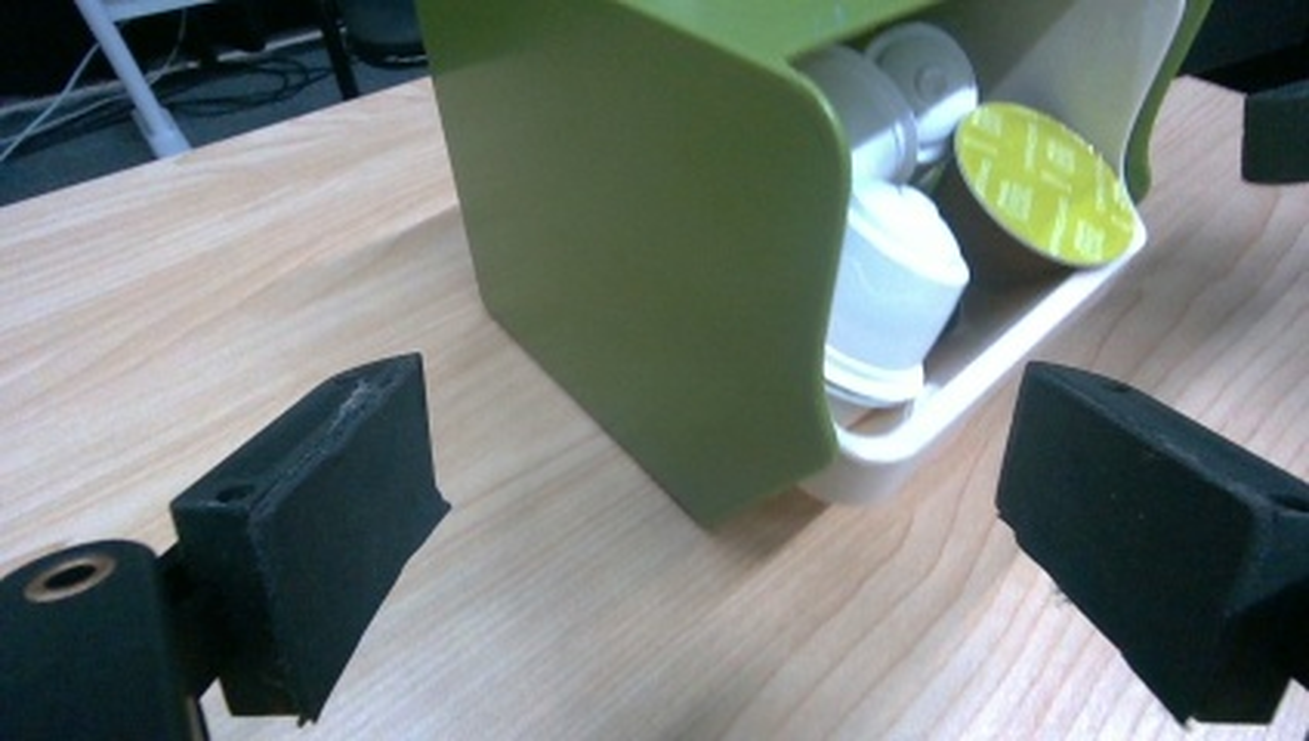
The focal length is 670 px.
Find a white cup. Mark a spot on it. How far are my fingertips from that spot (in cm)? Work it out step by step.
Where the fingertips would meet: at (715, 409), depth ≈ 11.2 cm
White cup: at (903, 273), depth ≈ 13.5 cm
Forward = object depth - fingertip depth = 13.5 - 11.2 = 2.3 cm
Right of the fingertips ≈ 4.0 cm
Down from the fingertips ≈ -2.6 cm
Straight-line distance = sqrt(forward^2 + right^2 + down^2) = sqrt(2.3^2 + 4.0^2 + (-2.6)^2) = 5.3 cm
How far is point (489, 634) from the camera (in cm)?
16.7
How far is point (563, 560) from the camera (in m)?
0.18
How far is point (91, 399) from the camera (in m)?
0.21
